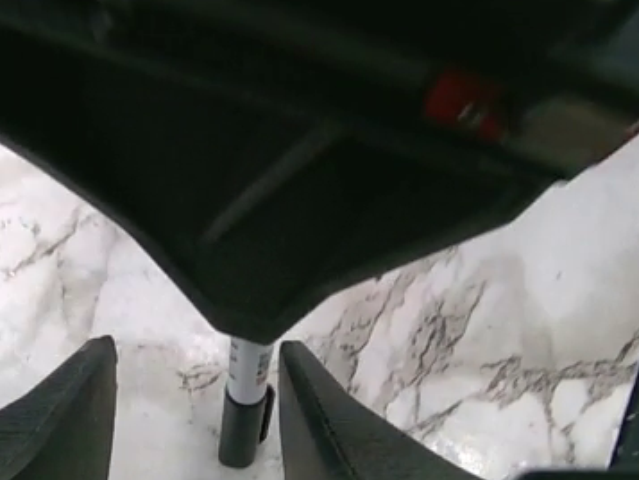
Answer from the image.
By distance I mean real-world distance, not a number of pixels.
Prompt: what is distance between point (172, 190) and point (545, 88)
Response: 59 mm

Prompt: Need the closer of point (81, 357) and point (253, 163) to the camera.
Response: point (253, 163)

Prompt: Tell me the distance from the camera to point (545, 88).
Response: 56 mm

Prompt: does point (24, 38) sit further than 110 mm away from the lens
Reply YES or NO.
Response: NO

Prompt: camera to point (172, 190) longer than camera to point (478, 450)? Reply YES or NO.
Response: NO

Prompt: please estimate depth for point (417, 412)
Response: 223 mm

